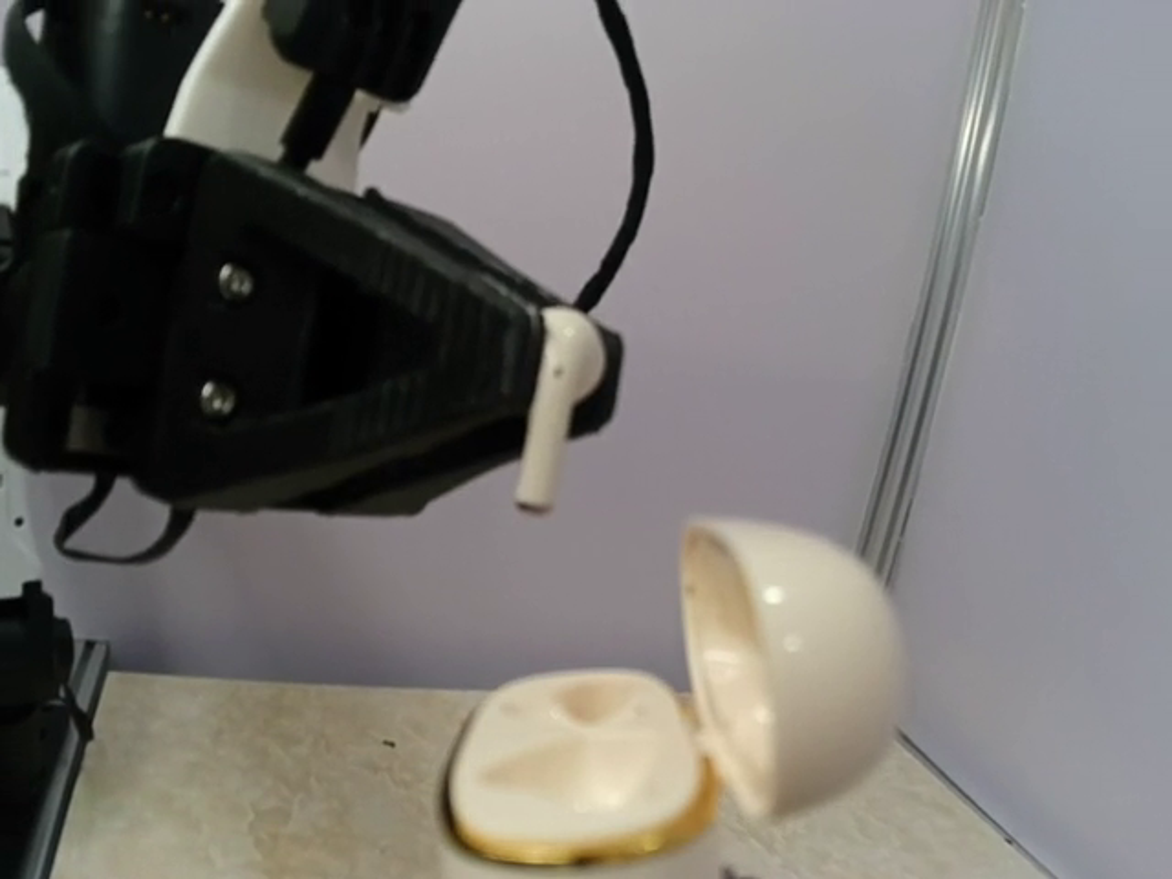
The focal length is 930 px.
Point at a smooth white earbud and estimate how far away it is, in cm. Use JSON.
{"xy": [575, 352], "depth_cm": 13.4}
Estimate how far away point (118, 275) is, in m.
0.162
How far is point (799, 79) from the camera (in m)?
0.802
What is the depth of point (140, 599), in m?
0.747
